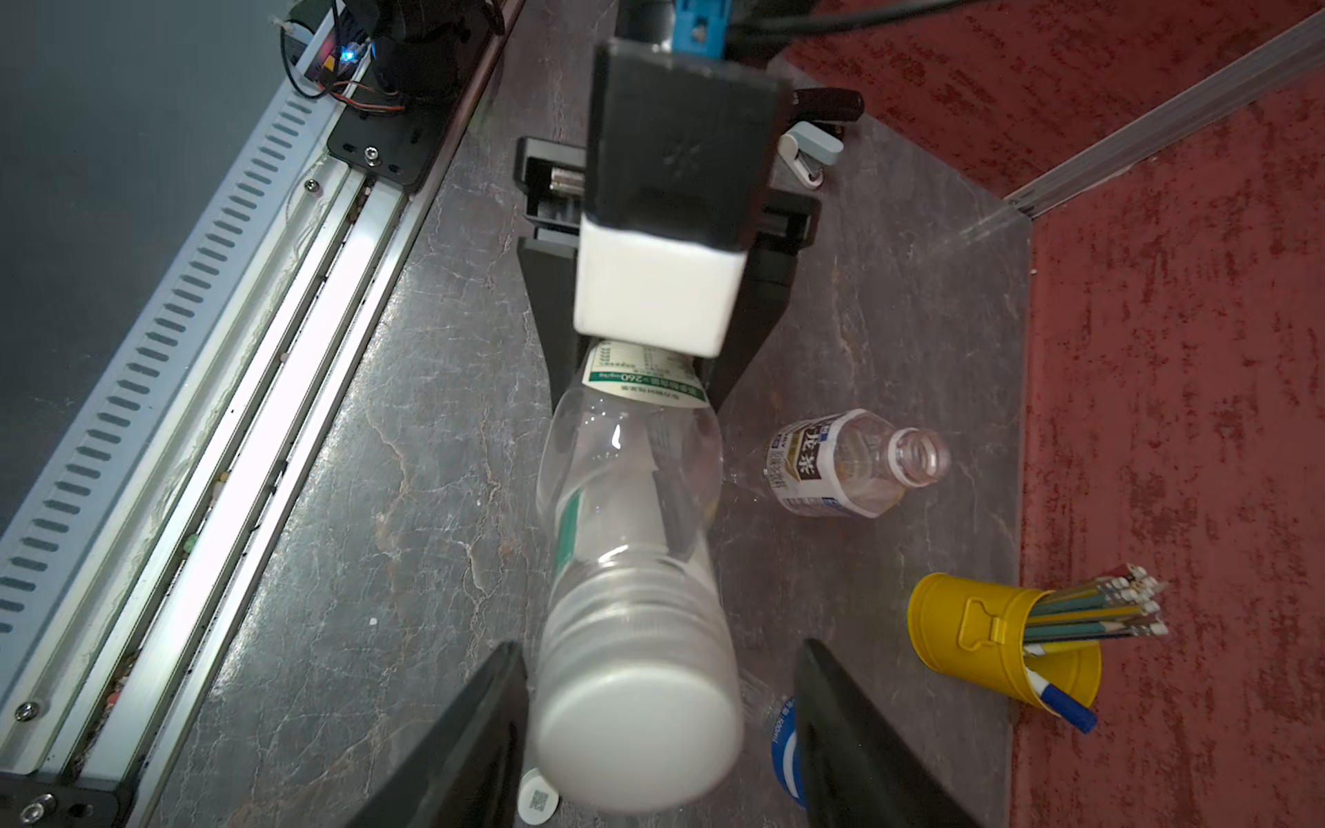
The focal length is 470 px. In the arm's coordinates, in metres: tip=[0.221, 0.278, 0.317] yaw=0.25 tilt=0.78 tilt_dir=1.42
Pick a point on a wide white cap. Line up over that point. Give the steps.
Wide white cap: at (639, 716)
Going straight down, the gripper lands at: (657, 670)
Error right in the image ~ -0.008 m
Error up in the image ~ -0.003 m
Image right, in the arm's axes = (cos(yaw), sin(yaw)) = (cos(0.25), sin(0.25)) = (0.969, 0.247)
Image up, in the arm's axes = (-sin(yaw), cos(yaw)) = (-0.247, 0.969)
Move = error right * image right + error up * image up = -0.008 * (0.969, 0.247) + (-0.003) * (-0.247, 0.969) = (-0.007, -0.005) m
New position = tip + move = (0.221, 0.278) + (-0.007, -0.005) = (0.214, 0.273) m
Distance to move = sqrt((-0.007)**2 + (-0.005)**2) = 0.009 m
Lined up before the move (within 0.02 m)? 0.009 < 0.02, so yes
